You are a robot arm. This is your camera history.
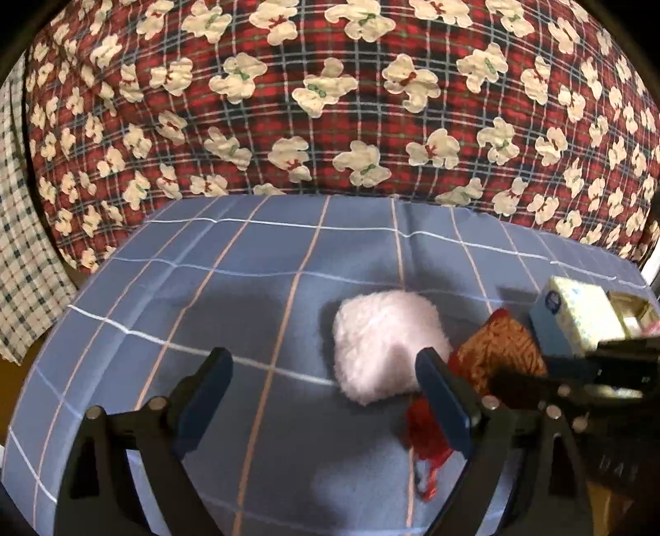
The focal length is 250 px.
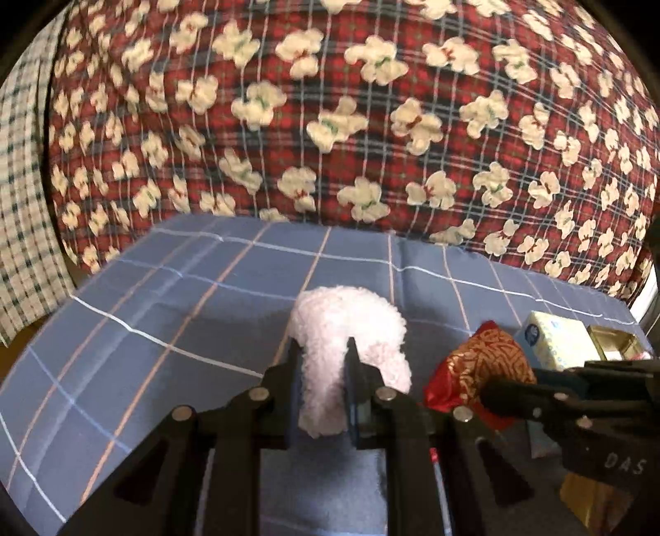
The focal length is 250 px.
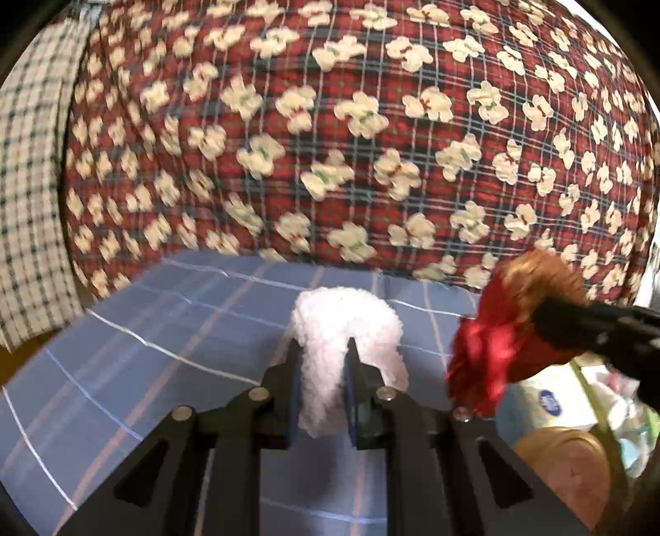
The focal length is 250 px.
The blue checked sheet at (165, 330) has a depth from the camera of 236 mm.
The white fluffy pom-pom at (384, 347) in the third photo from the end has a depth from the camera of 132 mm.
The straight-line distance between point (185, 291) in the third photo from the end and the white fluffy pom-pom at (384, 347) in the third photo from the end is 178 mm.
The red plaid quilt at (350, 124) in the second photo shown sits 272 mm from the camera.
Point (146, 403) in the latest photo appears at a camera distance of 152 mm.
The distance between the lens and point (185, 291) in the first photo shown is 207 mm.
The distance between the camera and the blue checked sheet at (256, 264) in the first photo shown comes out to 235 mm.
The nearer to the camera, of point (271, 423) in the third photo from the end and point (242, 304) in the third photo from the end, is point (271, 423) in the third photo from the end.
